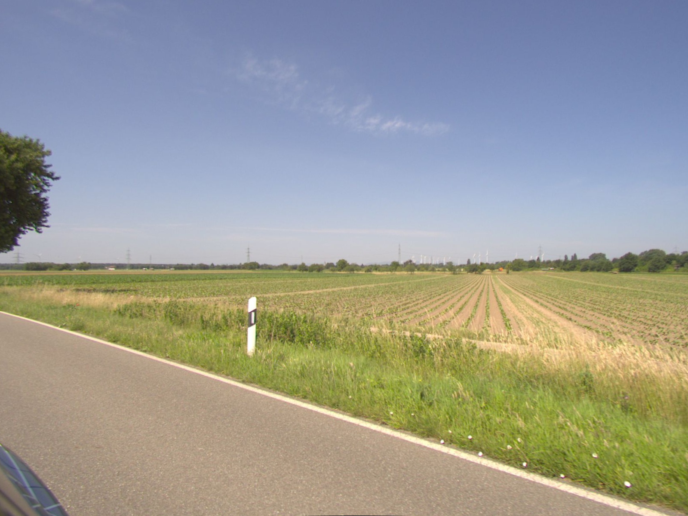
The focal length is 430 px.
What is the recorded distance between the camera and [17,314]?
45.4 feet

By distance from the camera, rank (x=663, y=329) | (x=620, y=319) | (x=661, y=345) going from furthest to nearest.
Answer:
(x=620, y=319) → (x=663, y=329) → (x=661, y=345)

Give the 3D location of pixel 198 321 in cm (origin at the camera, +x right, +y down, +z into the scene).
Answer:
(-354, 150, 1059)

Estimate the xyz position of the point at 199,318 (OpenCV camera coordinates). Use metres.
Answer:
(-3.68, 1.52, 11.11)

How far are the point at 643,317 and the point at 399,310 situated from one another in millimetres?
13720

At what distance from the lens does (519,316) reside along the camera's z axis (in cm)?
2414

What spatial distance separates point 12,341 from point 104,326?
167 centimetres

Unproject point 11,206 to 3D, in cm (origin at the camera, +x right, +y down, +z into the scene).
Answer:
(-2344, -355, 3108)

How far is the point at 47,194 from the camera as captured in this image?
35445 millimetres

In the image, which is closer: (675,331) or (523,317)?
(675,331)

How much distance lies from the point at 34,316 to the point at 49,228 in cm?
2424

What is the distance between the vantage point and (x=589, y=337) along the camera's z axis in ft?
46.9

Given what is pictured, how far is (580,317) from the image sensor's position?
2275 cm

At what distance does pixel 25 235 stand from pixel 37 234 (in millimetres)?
2981

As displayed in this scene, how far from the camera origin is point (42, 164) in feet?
107

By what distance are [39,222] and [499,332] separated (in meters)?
32.9

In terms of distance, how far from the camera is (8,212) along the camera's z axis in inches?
1315

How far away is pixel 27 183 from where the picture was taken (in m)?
32.3

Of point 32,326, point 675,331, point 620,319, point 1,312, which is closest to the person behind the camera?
point 32,326

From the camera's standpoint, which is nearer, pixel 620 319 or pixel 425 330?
pixel 425 330

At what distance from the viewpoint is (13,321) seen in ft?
41.3

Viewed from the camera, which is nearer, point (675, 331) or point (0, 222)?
point (675, 331)

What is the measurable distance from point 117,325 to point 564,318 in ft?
68.2
